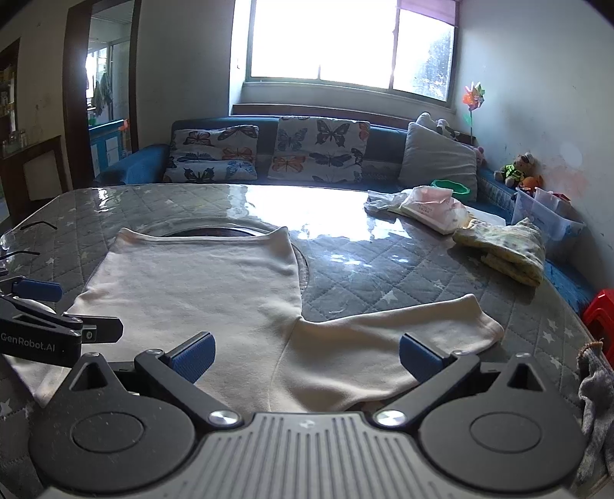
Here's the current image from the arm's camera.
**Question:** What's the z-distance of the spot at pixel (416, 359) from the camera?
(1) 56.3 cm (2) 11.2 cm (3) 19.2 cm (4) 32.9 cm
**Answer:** (2) 11.2 cm

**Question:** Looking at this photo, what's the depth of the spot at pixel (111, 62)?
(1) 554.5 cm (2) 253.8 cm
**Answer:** (2) 253.8 cm

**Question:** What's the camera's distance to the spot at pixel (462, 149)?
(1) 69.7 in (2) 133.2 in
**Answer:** (1) 69.7 in

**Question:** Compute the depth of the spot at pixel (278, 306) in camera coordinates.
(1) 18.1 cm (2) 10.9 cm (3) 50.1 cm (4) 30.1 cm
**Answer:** (4) 30.1 cm

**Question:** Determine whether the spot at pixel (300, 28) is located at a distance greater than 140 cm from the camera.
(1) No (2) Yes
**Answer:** (2) Yes

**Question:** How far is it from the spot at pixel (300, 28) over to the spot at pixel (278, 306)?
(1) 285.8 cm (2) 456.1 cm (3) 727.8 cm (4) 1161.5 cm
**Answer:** (1) 285.8 cm

